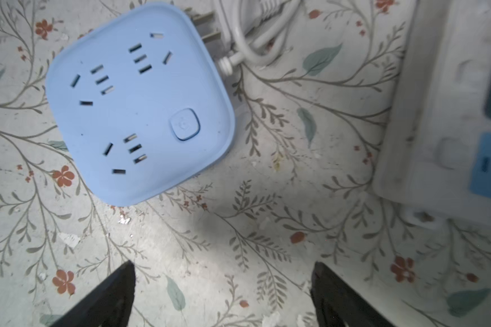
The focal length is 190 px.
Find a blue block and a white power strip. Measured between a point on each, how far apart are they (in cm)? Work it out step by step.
Blue block: at (139, 107), depth: about 11.1 cm
White power strip: at (432, 117), depth: about 10.8 cm
Gap across the image: about 16.8 cm
Depth gap = 11.1 - 10.8 = 0.3 cm
Total distance = sqrt(gap across the image^2 + depth gap^2) = sqrt(16.8^2 + 0.3^2) = 16.8 cm
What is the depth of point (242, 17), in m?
0.13
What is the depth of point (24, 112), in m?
0.14
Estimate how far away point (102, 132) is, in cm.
11.1
